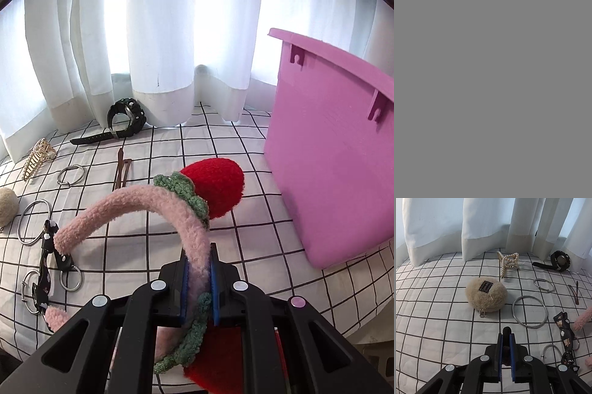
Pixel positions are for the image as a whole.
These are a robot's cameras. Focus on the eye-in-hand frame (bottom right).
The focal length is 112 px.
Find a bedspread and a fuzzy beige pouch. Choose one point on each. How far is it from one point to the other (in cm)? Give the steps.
Bedspread: at (424, 314), depth: about 17.6 cm
Fuzzy beige pouch: at (486, 295), depth: about 17.1 cm
Offset in the image plane: about 13.3 cm
Depth offset = 17.6 - 17.1 = 0.5 cm
Total distance = sqrt(offset in the image plane^2 + depth offset^2) = sqrt(13.3^2 + 0.5^2) = 13.3 cm
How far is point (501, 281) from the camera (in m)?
0.248
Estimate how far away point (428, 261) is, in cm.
26.6
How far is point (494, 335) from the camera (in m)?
0.178
